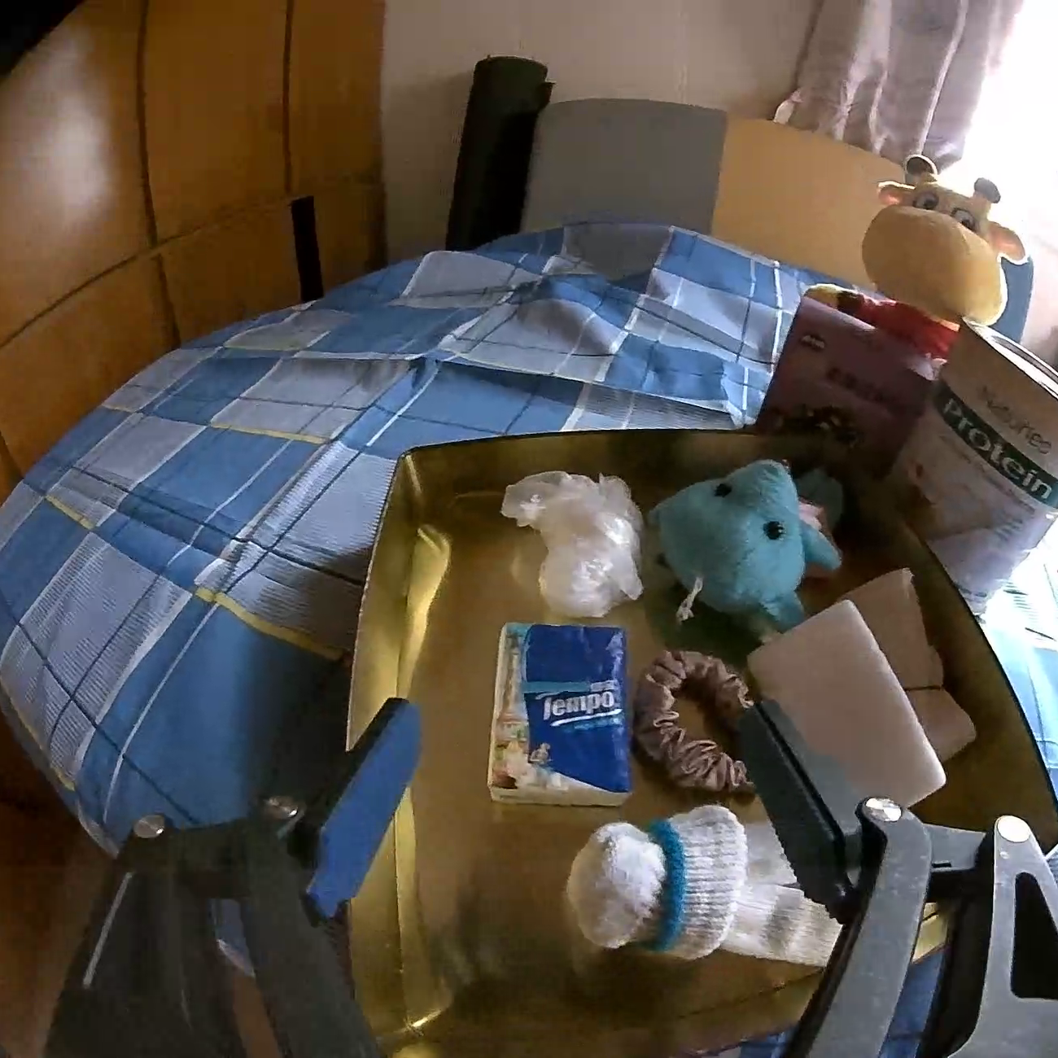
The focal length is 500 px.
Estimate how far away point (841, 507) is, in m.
0.29
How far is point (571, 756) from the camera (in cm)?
17.4
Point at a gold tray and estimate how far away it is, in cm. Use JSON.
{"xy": [469, 956], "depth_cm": 14.1}
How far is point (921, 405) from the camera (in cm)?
26.1
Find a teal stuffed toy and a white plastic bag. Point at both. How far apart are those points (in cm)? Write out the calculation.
Teal stuffed toy: pixel (736, 538), depth ≈ 21.1 cm
White plastic bag: pixel (591, 523), depth ≈ 22.9 cm
Difference across the image ≈ 6.3 cm
Depth difference = 22.9 − 21.1 = 1.8 cm
Total distance = √(difference across the image² + depth difference²) = √(6.3² + 1.8²) = 6.6 cm
